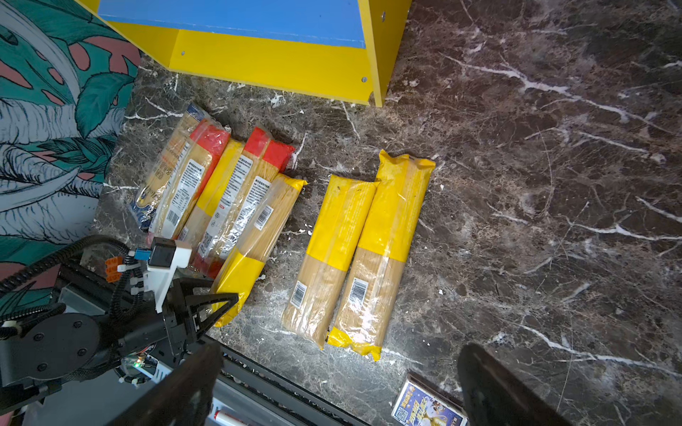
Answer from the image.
Operator: Determine if the end effector, advanced 0.2 metres along its pointing direction, would still be short of the small purple-blue card box at (428, 409). Write 1 for yes and 0 for no.
Robot: 0
Operator: Shift needed to aim at the small purple-blue card box at (428, 409), excluding any forward motion, in m? Roughly is fine.
Robot: 0.13 metres right, 0.31 metres down
